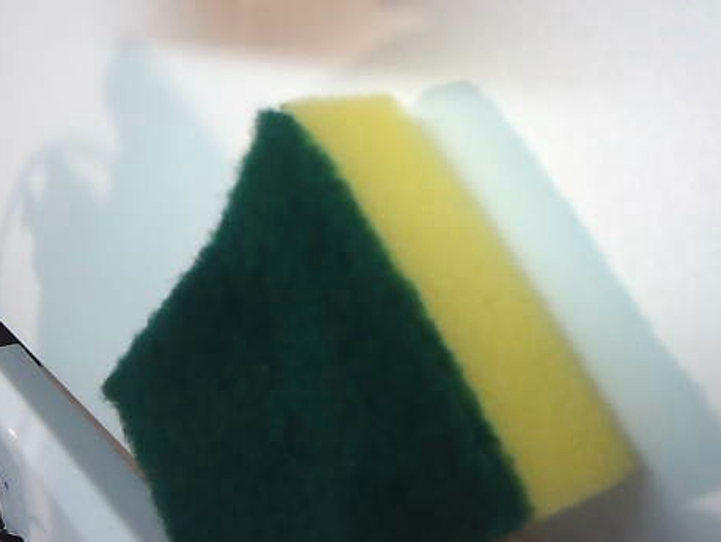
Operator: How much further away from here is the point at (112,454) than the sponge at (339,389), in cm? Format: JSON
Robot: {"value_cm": 23.0}
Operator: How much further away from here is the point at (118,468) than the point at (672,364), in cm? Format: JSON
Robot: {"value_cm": 23.3}
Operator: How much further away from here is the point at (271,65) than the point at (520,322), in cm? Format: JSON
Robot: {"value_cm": 4.7}
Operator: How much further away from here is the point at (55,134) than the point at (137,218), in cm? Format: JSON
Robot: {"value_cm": 3.8}
